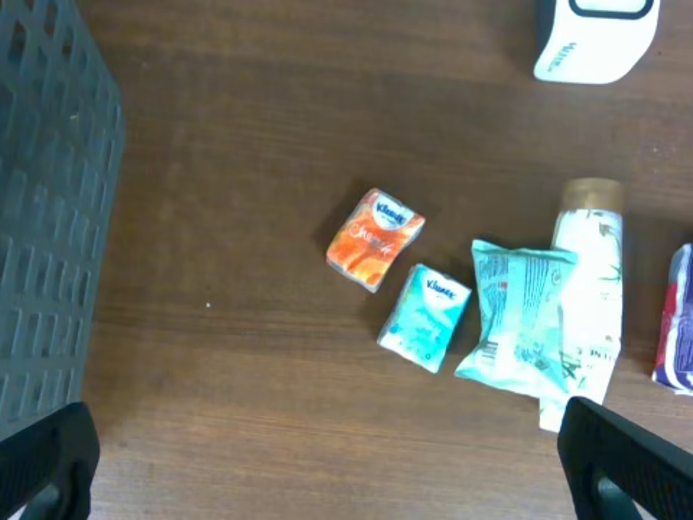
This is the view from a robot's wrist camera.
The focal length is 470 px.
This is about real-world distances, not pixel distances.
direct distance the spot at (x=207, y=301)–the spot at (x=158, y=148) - 0.15 m
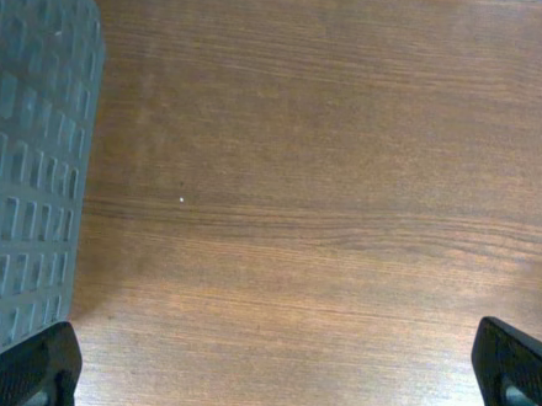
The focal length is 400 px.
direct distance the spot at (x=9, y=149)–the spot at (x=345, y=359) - 0.33 m
